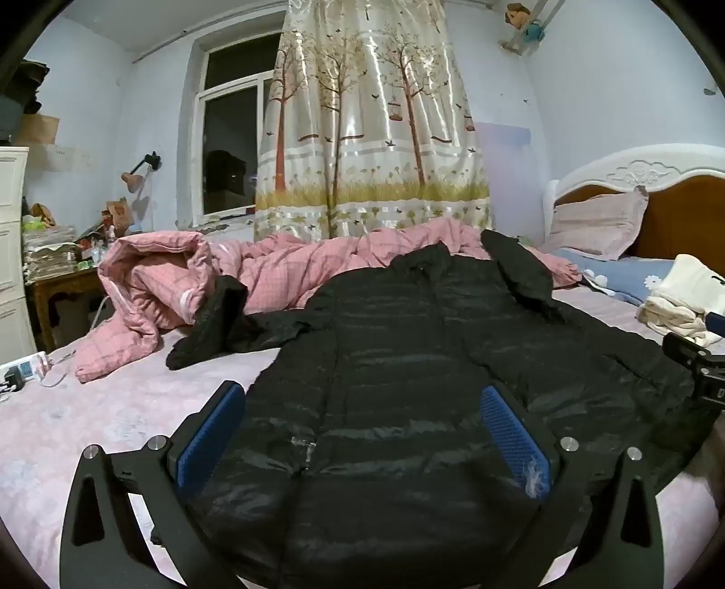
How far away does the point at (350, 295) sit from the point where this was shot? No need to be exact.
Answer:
About 60 cm from the camera.
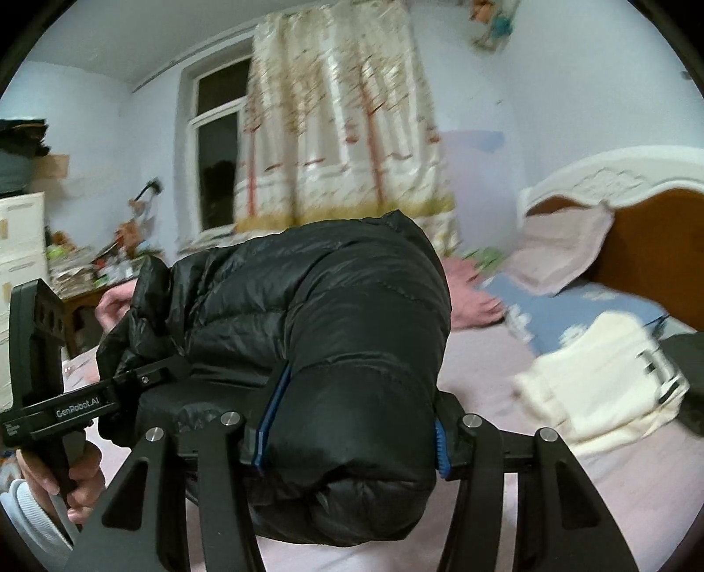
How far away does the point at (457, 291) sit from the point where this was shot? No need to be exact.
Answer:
About 74 cm from the camera.
